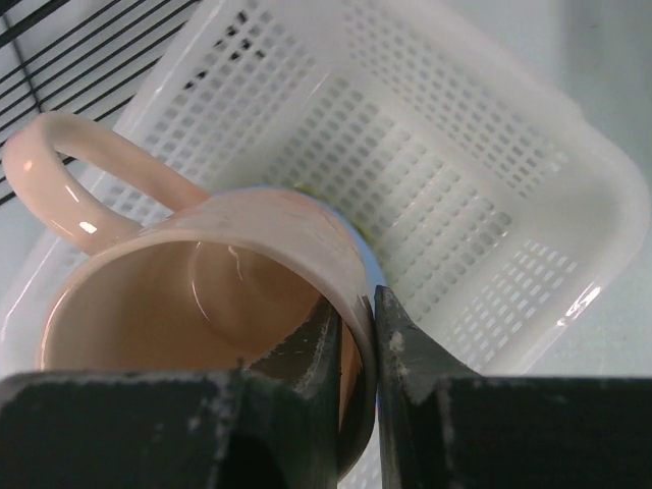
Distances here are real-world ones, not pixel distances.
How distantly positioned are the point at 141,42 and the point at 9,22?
14.9cm

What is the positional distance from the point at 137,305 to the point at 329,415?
0.087 metres

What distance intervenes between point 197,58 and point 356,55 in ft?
0.363

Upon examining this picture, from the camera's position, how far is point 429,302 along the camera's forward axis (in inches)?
12.69

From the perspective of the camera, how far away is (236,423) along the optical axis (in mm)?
36

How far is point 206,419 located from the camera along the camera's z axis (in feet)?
0.109

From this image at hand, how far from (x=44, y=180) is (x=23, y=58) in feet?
1.382

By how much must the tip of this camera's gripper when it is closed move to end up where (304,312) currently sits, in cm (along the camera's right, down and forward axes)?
(-2.0, 1.0, 3.4)

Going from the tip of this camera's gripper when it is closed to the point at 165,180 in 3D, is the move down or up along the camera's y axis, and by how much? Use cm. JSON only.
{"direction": "up", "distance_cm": 3.8}

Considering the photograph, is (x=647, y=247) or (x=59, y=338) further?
(x=647, y=247)

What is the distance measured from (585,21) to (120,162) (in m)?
0.311

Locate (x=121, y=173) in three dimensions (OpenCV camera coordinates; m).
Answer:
(-0.061, -0.021, 0.135)

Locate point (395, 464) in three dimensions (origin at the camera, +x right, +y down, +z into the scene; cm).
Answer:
(1.1, 3.5, 6.8)

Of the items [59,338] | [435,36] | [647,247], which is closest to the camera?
[59,338]

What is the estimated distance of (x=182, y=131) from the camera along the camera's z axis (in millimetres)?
300

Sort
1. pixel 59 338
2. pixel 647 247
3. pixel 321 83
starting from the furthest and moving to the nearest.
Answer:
pixel 321 83, pixel 647 247, pixel 59 338

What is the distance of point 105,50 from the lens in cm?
41.0

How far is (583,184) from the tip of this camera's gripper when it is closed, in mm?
142

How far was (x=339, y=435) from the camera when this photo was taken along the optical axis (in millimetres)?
118

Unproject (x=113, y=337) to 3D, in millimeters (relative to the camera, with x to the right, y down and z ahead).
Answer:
(-63, 28, 136)

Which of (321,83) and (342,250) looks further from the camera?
(321,83)

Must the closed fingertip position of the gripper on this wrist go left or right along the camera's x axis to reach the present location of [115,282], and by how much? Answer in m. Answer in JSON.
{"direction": "left", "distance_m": 0.071}

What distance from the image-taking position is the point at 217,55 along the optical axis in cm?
27.8

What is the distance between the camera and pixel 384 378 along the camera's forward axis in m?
0.093

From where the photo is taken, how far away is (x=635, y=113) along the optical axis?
0.913 ft

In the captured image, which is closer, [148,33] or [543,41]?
[543,41]

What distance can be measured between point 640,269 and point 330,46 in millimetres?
266
